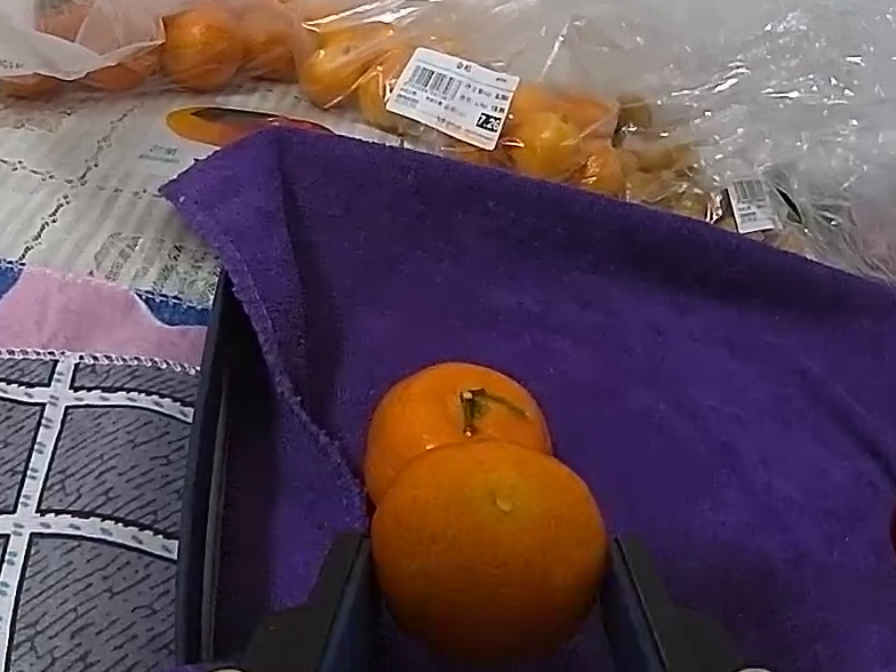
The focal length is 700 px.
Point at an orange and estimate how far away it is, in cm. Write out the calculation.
Location: (490, 542)
Endpoints: (374, 562), (606, 539)
Span in pixels = √((606 − 374)² + (562 − 539)²) = 233 px
Physical span ≈ 3.8 cm
Depth = focal length × physical span ÷ span in pixels = 700 × 3.8 ÷ 233 = 11.4 cm
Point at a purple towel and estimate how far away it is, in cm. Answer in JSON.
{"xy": [744, 402], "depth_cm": 25.0}
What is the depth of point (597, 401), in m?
0.221
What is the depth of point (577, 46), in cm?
32.1
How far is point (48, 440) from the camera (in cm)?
14.3
